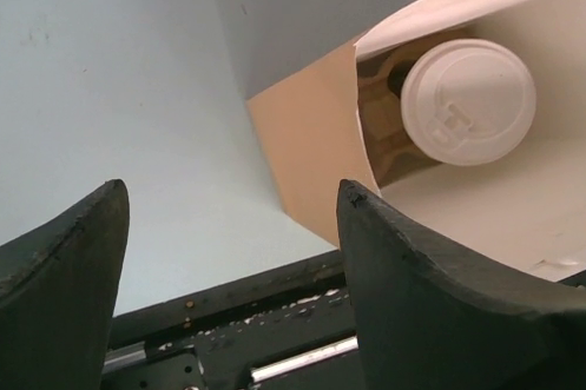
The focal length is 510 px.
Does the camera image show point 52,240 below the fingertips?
Yes
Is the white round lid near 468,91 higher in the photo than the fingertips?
Yes
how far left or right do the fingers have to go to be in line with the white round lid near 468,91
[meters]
Right: 0.162 m
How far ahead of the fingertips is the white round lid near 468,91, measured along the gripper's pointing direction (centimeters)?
16.1 cm
